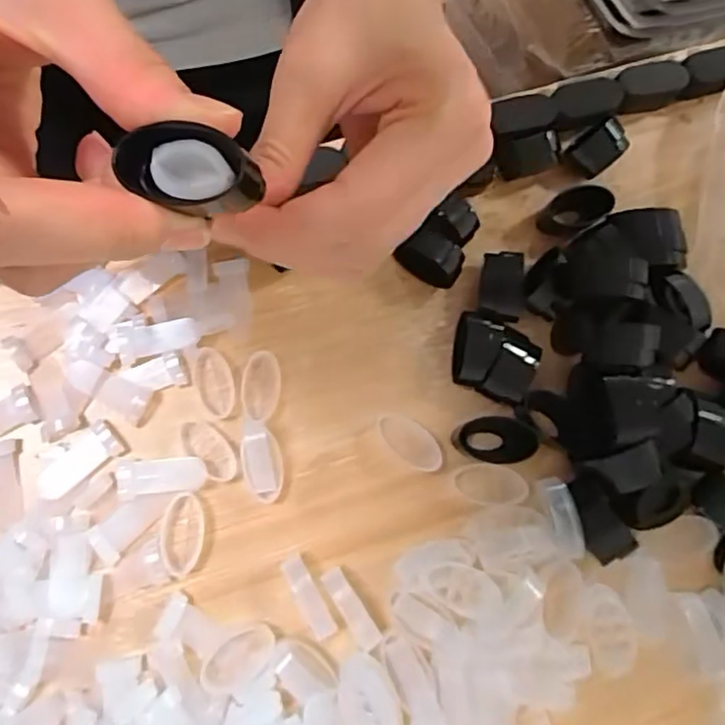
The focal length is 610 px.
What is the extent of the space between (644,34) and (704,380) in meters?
0.43

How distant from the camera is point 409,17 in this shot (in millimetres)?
183

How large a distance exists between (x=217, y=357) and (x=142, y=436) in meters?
0.05

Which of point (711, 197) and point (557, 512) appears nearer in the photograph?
point (557, 512)

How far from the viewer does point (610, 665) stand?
0.29 metres

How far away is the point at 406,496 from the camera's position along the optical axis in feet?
0.97

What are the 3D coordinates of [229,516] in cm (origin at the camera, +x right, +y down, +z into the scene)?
(-6.2, 6.7, 27.6)

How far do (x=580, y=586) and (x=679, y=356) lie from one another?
11.2 cm

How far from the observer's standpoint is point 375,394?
292 millimetres

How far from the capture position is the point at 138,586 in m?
0.26

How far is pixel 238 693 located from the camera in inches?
10.24

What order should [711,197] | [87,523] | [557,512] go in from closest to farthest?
[87,523], [557,512], [711,197]

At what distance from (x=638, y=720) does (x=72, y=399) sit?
0.904 ft

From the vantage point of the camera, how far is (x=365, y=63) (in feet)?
0.59

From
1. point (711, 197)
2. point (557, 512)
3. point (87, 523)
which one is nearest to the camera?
point (87, 523)

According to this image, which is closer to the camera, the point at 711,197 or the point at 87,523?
the point at 87,523

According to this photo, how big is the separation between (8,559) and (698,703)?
0.29 m

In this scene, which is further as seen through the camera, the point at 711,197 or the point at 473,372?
the point at 711,197

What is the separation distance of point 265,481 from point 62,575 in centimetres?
9.3

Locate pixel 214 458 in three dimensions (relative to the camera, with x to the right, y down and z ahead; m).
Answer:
(-0.070, 0.042, 0.278)

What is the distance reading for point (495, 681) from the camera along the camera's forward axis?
0.890 ft

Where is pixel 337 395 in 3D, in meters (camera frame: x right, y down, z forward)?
(-0.015, 0.014, 0.290)

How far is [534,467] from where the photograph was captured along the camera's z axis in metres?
0.30
